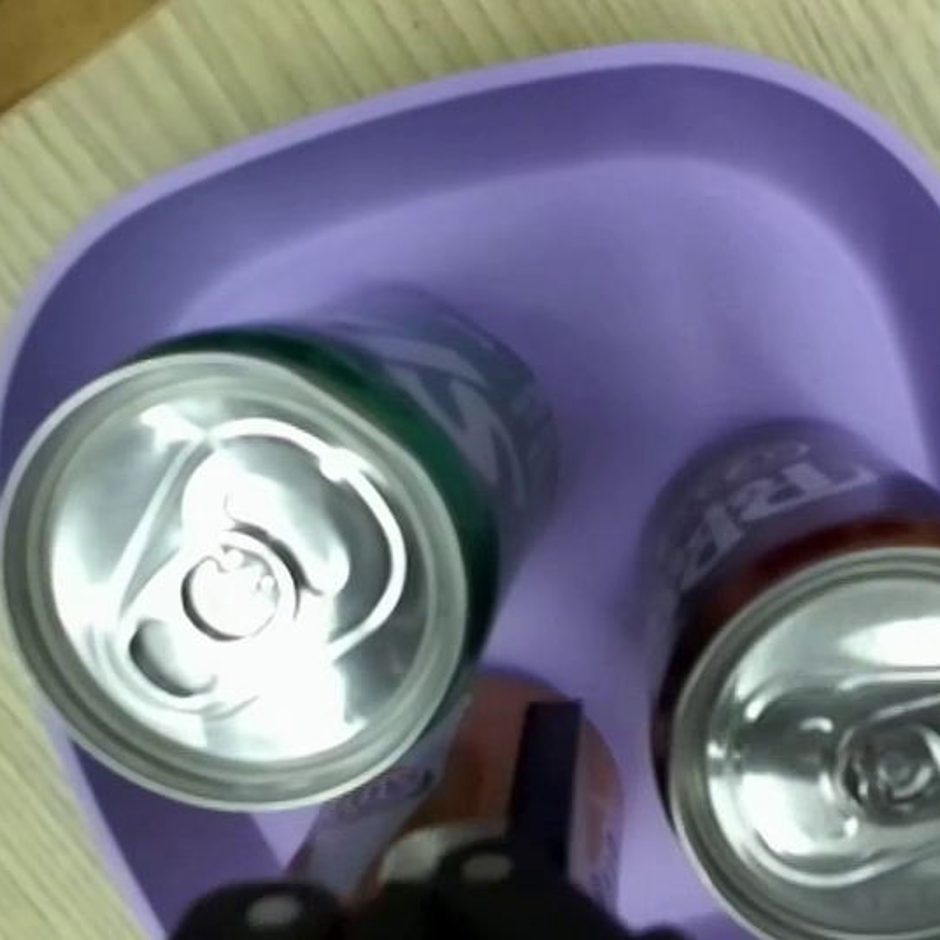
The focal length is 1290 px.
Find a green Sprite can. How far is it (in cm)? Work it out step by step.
Position in the image: (281, 493)
Opposite edges: (38, 433), (490, 628)
Size in pixels = √((490 - 38)² + (628 - 433)²) = 492 px
Actual size ≈ 5.3 cm
Distance from the camera = focal length × actual size / size in pixels = 1290 × 5.3 / 492 = 13.9 cm
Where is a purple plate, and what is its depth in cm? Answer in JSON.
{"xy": [648, 199], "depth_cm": 23.4}
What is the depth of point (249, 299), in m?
0.241
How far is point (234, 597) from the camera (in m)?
0.142
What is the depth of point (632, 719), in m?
0.263
